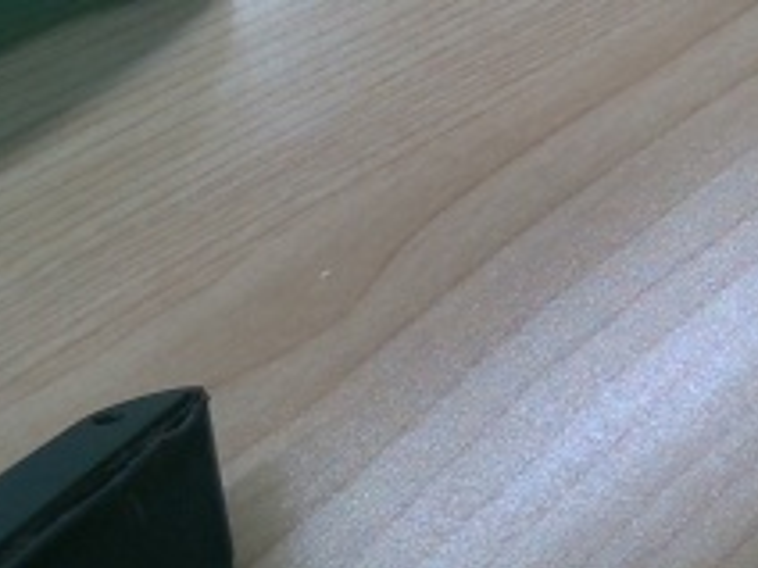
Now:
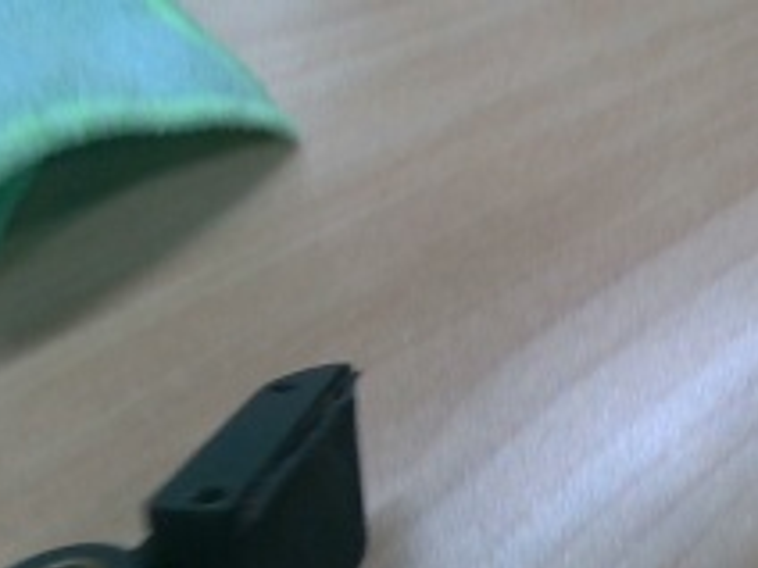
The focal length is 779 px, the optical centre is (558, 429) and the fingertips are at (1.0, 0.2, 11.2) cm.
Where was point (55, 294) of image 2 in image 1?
out of view
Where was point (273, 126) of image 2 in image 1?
out of view
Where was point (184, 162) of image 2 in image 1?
[101, 8]
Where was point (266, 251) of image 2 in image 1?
[188, 101]
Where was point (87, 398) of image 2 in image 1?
out of view
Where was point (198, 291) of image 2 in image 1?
[112, 142]
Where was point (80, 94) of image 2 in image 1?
out of view
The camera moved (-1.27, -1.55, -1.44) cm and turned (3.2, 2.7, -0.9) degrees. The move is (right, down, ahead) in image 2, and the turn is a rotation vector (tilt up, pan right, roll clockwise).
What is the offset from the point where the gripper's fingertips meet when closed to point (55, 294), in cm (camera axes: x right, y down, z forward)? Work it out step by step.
Match in image 1: out of view, so can't triangulate
Estimated depth ≈ 13.3 cm
Right of the camera = (x - centre x) * depth / focal length = (55 - 558) * 13.3 / 779 = -8.6 cm
Down from the camera = (y - centre y) * depth / focal length = (294 - 429) * 13.3 / 779 = -2.3 cm
Offset = (right, down, depth) - fingertips = (-8.6, -2.3, 13.3) - (1.0, 0.2, 11.2) = (-9.6, -2.5, 2.1) cm
Between the fingers? no
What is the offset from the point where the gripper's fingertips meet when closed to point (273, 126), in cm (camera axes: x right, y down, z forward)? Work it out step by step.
Match in image 1: out of view, so can't triangulate
Estimated depth ≈ 14.9 cm
Right of the camera = (x - centre x) * depth / focal length = (273 - 558) * 14.9 / 779 = -5.5 cm
Down from the camera = (y - centre y) * depth / focal length = (126 - 429) * 14.9 / 779 = -5.8 cm
Offset = (right, down, depth) - fingertips = (-5.5, -5.8, 14.9) - (1.0, 0.2, 11.2) = (-6.5, -6.0, 3.7) cm
Between the fingers? no
